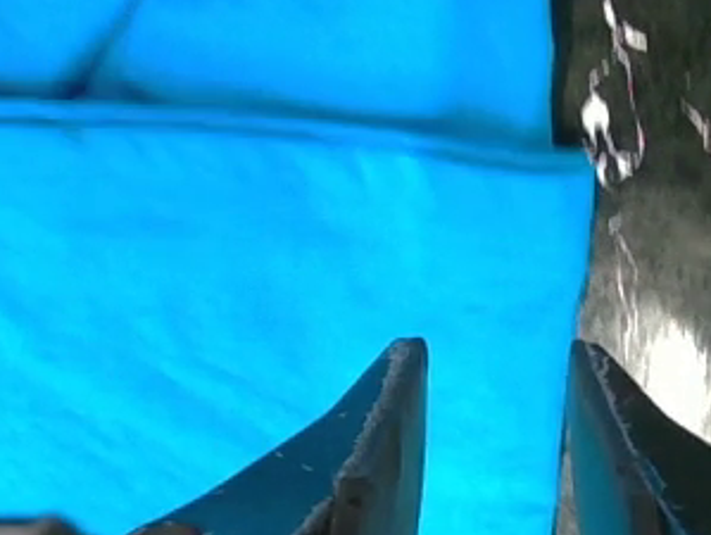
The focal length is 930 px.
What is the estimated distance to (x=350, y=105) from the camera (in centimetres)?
21.1

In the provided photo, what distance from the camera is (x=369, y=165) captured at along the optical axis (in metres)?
0.21

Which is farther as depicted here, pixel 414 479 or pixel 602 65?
pixel 602 65

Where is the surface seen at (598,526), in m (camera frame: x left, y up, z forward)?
(-0.027, -0.029, 0.100)

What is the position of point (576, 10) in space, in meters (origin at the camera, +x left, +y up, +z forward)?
(-0.048, 0.056, 0.196)

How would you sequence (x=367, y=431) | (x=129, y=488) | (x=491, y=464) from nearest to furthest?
(x=367, y=431)
(x=491, y=464)
(x=129, y=488)

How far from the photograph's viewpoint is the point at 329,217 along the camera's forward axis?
0.22m

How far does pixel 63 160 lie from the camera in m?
0.24

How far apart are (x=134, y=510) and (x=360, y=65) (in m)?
0.14

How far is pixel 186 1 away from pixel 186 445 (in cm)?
11.5

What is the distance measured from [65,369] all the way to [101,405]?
0.043 ft

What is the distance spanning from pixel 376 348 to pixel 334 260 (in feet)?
0.08

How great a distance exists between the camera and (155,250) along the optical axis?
0.24 metres

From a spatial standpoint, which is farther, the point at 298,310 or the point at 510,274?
the point at 298,310

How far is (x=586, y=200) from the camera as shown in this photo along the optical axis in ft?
0.65

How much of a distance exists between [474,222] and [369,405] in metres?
0.10

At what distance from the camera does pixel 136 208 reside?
23.6 cm

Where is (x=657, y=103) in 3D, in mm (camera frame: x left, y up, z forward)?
(-66, 36, 196)

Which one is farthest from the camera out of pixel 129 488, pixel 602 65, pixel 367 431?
pixel 129 488

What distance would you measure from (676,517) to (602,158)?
0.14 meters

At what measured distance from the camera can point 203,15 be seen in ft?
0.71

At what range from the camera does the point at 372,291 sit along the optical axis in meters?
0.22

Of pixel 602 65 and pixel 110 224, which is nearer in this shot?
pixel 602 65
